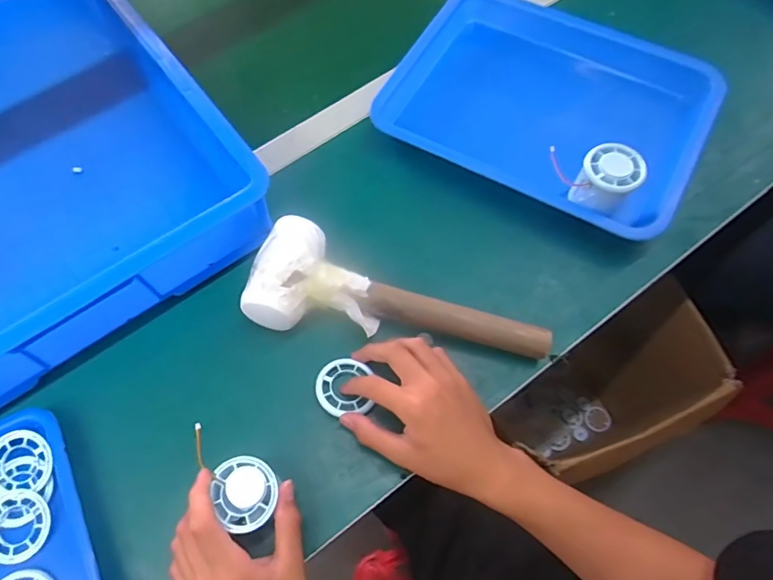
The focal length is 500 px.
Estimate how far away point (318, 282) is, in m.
0.44
